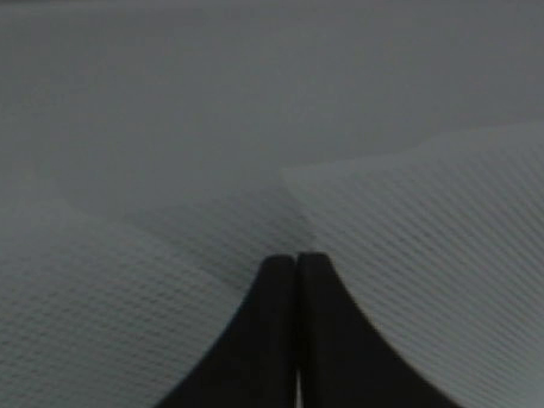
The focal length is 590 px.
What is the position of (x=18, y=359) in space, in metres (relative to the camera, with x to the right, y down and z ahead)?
(-0.050, 0.030, 0.121)

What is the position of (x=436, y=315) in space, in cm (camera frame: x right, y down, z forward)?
(4.1, 2.8, 14.9)

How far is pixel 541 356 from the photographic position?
0.556 ft

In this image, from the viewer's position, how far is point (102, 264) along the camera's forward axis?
4.55 inches

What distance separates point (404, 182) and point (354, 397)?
0.06 meters

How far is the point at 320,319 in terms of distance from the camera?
0.09 meters

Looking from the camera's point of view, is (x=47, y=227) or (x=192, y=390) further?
(x=47, y=227)

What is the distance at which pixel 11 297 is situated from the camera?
0.373 feet

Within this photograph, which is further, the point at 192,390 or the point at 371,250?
the point at 371,250

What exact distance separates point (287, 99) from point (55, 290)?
57 mm

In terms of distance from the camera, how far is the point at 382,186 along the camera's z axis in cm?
12.5

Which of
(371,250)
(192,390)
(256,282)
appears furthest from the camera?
(371,250)

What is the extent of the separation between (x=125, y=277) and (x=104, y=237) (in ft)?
0.03

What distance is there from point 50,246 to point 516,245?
4.19 inches

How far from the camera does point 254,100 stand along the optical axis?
108 mm

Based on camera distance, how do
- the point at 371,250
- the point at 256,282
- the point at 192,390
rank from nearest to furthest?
the point at 192,390
the point at 256,282
the point at 371,250

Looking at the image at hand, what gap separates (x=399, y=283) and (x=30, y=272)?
0.08 m

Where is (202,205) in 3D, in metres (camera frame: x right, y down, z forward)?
(-0.013, 0.000, 0.115)

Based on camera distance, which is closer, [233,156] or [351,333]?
[351,333]

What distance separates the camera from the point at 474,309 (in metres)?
0.15

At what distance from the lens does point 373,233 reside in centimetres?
13.0

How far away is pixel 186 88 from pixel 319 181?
3.4 cm

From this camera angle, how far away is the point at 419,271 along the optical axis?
140 millimetres
